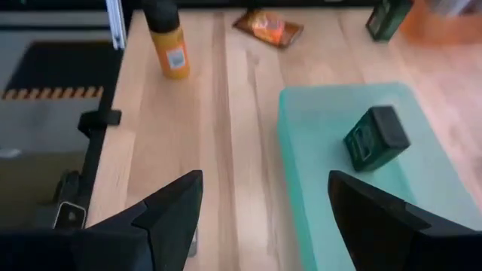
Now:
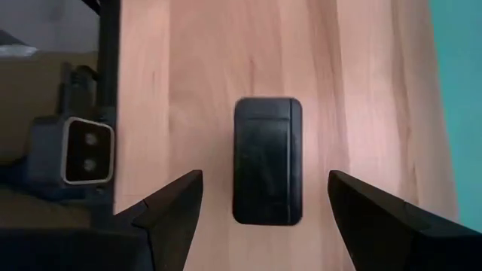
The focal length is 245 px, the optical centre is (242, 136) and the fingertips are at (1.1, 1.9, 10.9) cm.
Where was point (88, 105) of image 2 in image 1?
[72, 194]
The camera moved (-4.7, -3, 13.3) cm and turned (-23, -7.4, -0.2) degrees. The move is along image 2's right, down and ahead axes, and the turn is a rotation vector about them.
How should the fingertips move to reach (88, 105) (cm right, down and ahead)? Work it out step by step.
Match in image 1: (72, 194)
Lens distortion: small
Corrected for the turn = (72, 194) rotated by (23, 7.4, 0.2) degrees = (117, 93)
Disparity in x = 117 − 88 = 29 px
Pixels from centre = 117 − 242 = -125 px
Depth = (focal length × move right − pixels from centre × move ahead) ÷ disparity = (245 × (-4.7) − (-125) × 13.3) ÷ 29 = (-1151.5 − (-1662.5)) ÷ 29 = 511 ÷ 29 = 17.6 cm
Right of the camera ≈ -11.2 cm
Down from the camera ≈ -2.3 cm
Offset = (right, down, depth) − fingertips = (-11.2, -2.3, 17.6) − (1.1, 1.9, 10.9) = (-12.3, -4.2, 6.7) cm
Between the fingers? no
